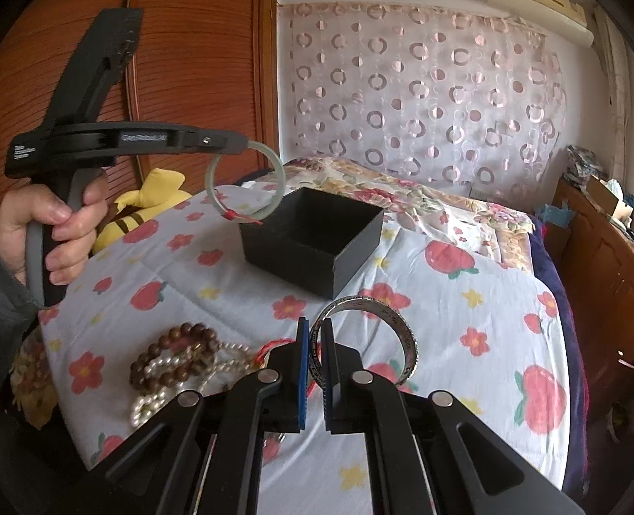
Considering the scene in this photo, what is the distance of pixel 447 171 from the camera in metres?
1.771

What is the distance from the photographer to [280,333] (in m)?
0.230

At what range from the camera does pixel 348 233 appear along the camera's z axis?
344mm

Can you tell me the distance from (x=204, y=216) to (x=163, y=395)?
32.4 centimetres

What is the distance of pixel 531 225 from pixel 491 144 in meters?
0.921

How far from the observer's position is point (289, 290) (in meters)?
0.276

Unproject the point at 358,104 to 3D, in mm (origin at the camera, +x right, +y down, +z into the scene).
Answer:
(334, -1242, 1789)

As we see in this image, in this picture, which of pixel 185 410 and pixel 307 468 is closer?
pixel 185 410

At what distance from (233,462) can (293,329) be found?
0.197m

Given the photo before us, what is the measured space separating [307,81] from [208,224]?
2.056 meters

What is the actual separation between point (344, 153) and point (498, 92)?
142.6cm

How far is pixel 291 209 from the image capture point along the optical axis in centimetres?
35.8

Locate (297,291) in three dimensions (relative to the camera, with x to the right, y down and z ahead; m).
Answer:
(-0.021, 0.037, 0.275)

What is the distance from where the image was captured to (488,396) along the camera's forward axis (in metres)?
0.164

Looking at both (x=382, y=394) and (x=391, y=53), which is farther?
(x=391, y=53)

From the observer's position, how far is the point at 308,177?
4.027 ft

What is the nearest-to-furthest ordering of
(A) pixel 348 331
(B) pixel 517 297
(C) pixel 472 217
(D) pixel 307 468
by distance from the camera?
(D) pixel 307 468 → (A) pixel 348 331 → (B) pixel 517 297 → (C) pixel 472 217

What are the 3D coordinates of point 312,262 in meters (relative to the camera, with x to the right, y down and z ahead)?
(-0.004, 0.005, 0.244)

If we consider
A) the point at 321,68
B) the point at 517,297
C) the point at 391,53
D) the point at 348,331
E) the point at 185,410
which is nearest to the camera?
the point at 185,410

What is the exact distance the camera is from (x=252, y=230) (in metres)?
0.272

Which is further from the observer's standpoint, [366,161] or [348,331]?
[366,161]

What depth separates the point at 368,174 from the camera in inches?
53.33

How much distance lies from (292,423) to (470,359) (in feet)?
0.695
